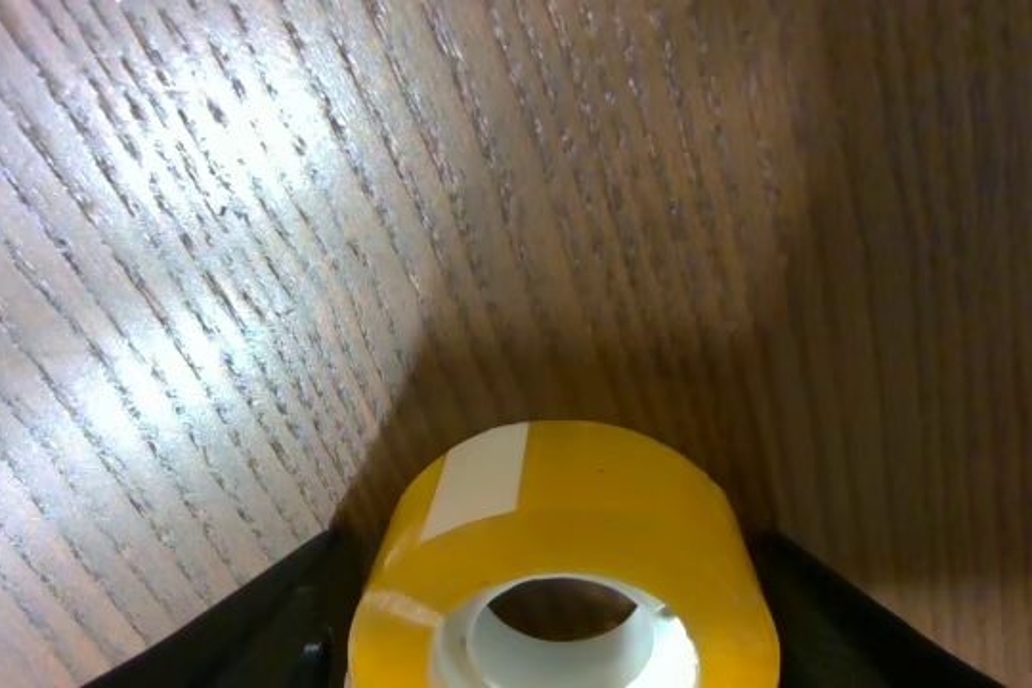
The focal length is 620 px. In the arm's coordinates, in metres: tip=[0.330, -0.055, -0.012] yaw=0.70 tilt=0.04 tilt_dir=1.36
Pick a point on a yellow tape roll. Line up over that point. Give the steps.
Yellow tape roll: at (557, 499)
Going straight down, the gripper lands at: (541, 563)
Gap right in the image ≈ 0.001 m
Gap up in the image ≈ 0.026 m
Image right, in the arm's axes = (cos(yaw), sin(yaw)) = (cos(0.70), sin(0.70)) = (0.765, 0.644)
Image up, in the arm's axes = (-sin(yaw), cos(yaw)) = (-0.644, 0.765)
Move = gap right × image right + gap up × image up = 0.001 × (0.765, 0.644) + 0.026 × (-0.644, 0.765) = (-0.016, 0.021) m
Goal = tip + move = (0.330, -0.055) + (-0.016, 0.021) = (0.314, -0.034) m
Distance to move = √((-0.016)² + 0.021²) = 0.026 m
Lined up before moving (within 0.02 m)? 0.026 ≥ 0.02, so no
